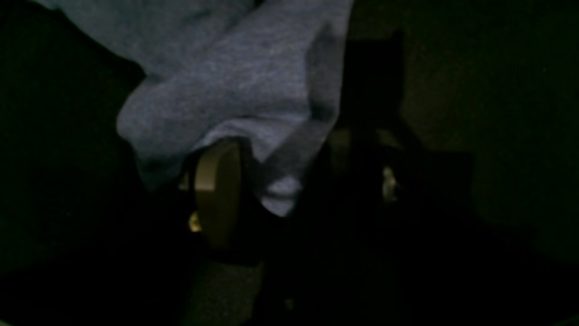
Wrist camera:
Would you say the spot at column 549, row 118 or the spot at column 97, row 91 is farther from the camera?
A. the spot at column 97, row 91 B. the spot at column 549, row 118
A. the spot at column 97, row 91
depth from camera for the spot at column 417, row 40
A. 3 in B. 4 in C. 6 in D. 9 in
B. 4 in
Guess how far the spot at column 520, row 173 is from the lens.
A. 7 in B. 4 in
B. 4 in
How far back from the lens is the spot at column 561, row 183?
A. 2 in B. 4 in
B. 4 in
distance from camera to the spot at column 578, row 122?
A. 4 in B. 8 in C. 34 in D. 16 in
A. 4 in
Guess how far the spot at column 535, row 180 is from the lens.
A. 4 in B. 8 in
A. 4 in
